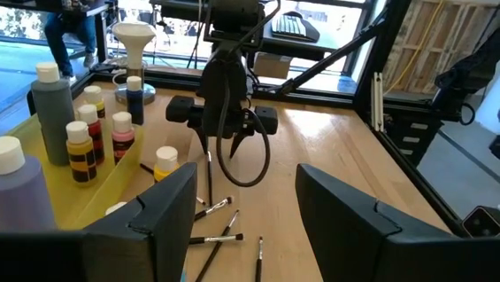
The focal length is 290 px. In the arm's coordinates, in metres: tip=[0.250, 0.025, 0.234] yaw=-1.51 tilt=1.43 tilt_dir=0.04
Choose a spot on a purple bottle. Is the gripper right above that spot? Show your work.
Purple bottle: pixel (9, 179)
Where the gripper would land: below the picture
Error right in the picture: about -0.178 m
Error up in the picture: about 0.103 m
Picture right, in the arm's axes = (cos(yaw), sin(yaw)) = (cos(-1.51), sin(-1.51)) = (0.061, -0.998)
Picture up, in the arm's axes = (-sin(yaw), cos(yaw)) = (0.998, 0.061)
Move = error right * picture right + error up * picture up = -0.178 * (0.061, -0.998) + 0.103 * (0.998, 0.061) = (0.092, 0.184) m
Target = tip + move = (0.250, 0.025) + (0.092, 0.184) = (0.342, 0.209) m
Distance to move = sqrt(0.092^2 + 0.184^2) = 0.206 m
Lined up (within 0.02 m)? 0.206 >= 0.02, so no
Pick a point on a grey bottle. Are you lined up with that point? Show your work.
Grey bottle: pixel (50, 87)
Where the gripper would land: below the picture
Error right in the picture: about -0.239 m
Error up in the picture: about 0.292 m
Picture right, in the arm's axes = (cos(yaw), sin(yaw)) = (cos(-1.51), sin(-1.51)) = (0.061, -0.998)
Picture up, in the arm's axes = (-sin(yaw), cos(yaw)) = (0.998, 0.061)
Move = error right * picture right + error up * picture up = -0.239 * (0.061, -0.998) + 0.292 * (0.998, 0.061) = (0.277, 0.256) m
Target = tip + move = (0.250, 0.025) + (0.277, 0.256) = (0.527, 0.281) m
Distance to move = sqrt(0.277^2 + 0.256^2) = 0.377 m
Lined up (within 0.02 m)? 0.377 >= 0.02, so no
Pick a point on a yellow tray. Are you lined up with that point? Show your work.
Yellow tray: pixel (84, 214)
Where the gripper would land: below the picture
Error right in the picture: about -0.137 m
Error up in the picture: about 0.140 m
Picture right, in the arm's axes = (cos(yaw), sin(yaw)) = (cos(-1.51), sin(-1.51)) = (0.061, -0.998)
Picture up, in the arm's axes = (-sin(yaw), cos(yaw)) = (0.998, 0.061)
Move = error right * picture right + error up * picture up = -0.137 * (0.061, -0.998) + 0.140 * (0.998, 0.061) = (0.131, 0.145) m
Target = tip + move = (0.250, 0.025) + (0.131, 0.145) = (0.381, 0.170) m
Distance to move = sqrt(0.131^2 + 0.145^2) = 0.195 m
Lined up (within 0.02 m)? 0.195 >= 0.02, so no
